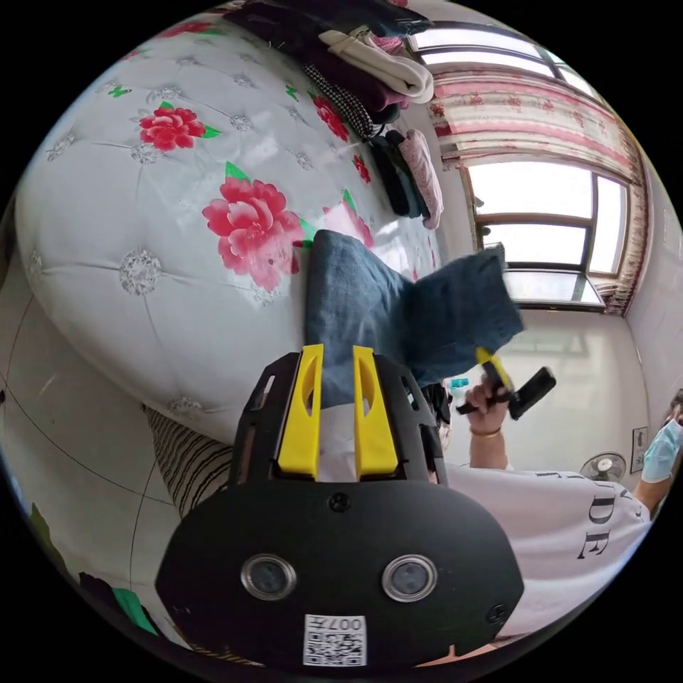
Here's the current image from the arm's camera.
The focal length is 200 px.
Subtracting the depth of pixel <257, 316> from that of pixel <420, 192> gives 27.6 cm.
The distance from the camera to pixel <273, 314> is 19.9 cm.
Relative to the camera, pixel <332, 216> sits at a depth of 28.4 cm.
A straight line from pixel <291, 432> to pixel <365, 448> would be 2.8 cm long.
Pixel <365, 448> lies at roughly 6.7 cm from the camera.
